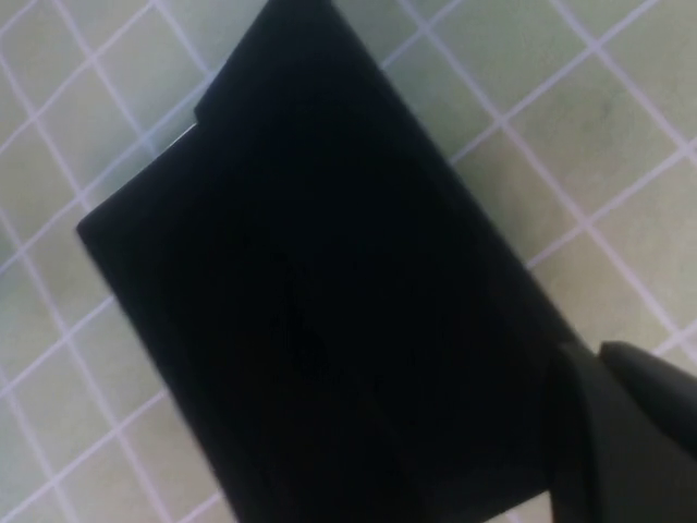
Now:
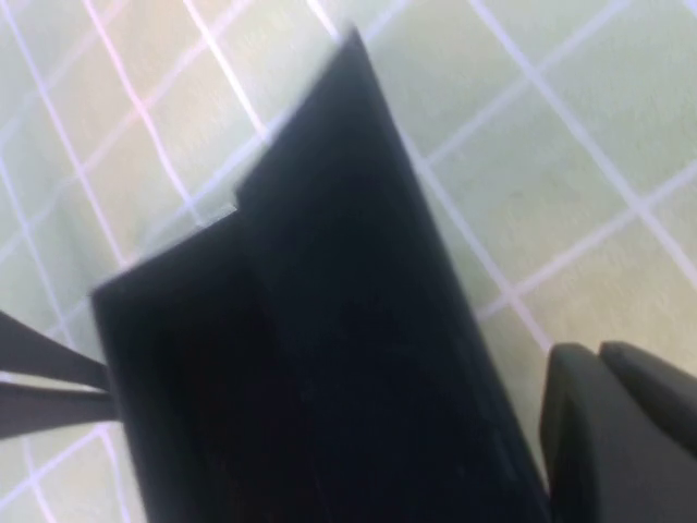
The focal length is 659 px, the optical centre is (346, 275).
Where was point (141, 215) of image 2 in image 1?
[97, 150]
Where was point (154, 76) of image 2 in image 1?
[102, 29]
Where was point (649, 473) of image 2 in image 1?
on the gripper
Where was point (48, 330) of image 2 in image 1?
[11, 257]
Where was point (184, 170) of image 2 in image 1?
[138, 110]
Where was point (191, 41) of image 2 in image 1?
out of view
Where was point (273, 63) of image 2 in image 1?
[216, 18]
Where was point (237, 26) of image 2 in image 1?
out of view
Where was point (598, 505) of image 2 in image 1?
on the gripper
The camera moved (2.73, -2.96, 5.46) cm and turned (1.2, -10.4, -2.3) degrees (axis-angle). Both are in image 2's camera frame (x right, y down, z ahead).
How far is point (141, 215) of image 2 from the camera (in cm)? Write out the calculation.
Same point in image 1: (97, 150)
Lens distortion: small
Without the rotation = (97, 150) rotated by (-1.2, 10.4, 2.3) degrees = (231, 163)
Parallax in x = 231 − 141 = 90 px
Pixels from centre = 231 − 346 = -115 px
Depth = (focal length × move right − pixels from centre × move ahead) ÷ parallax = (659 × 2.73 − (-115) × 5.46) ÷ 90 = (1799.07 − (-627.9)) ÷ 90 = 2426.97 ÷ 90 = 27.0 cm
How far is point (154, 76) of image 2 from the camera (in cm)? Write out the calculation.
Same point in image 1: (102, 29)
Lens distortion: small
Without the rotation = (102, 29) rotated by (-1.2, 10.4, 2.3) degrees = (241, 49)
Parallax in x = 241 − 154 = 87 px
Pixels from centre = 241 − 346 = -105 px
Depth = (focal length × move right − pixels from centre × move ahead) ÷ parallax = (659 × 2.73 − (-105) × 5.46) ÷ 87 = (1799.07 − (-573.3)) ÷ 87 = 2372.37 ÷ 87 = 27.3 cm
